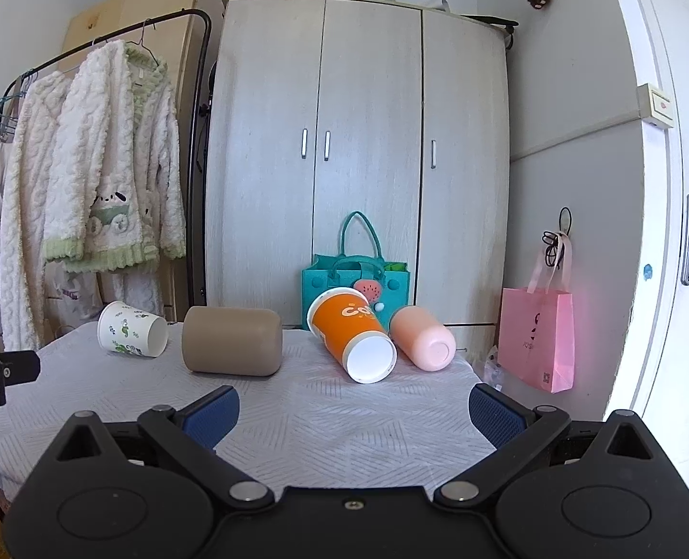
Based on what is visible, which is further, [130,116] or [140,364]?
[130,116]

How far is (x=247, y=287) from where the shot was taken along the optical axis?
3.719ft

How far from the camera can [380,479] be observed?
8.81 inches

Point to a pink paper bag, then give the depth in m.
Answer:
(537,337), 0.874 m

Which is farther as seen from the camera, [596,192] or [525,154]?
[525,154]

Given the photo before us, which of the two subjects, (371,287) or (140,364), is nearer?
(140,364)

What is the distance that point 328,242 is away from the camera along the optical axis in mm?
1142

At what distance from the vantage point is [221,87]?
3.316 feet

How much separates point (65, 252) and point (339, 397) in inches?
27.36

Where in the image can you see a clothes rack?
(109, 36)

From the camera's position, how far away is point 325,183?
111.3 centimetres

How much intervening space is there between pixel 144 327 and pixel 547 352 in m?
0.894

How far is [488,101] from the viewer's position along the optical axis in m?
1.126

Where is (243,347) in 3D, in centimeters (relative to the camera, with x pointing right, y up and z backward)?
(-10.6, -7.0, -35.8)

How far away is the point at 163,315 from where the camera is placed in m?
1.154

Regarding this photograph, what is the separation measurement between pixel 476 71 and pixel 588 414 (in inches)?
46.90

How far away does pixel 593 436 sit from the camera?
0.068m

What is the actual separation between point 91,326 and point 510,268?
4.187 feet

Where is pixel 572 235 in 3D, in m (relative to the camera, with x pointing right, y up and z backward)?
(0.632, 0.134, -0.843)
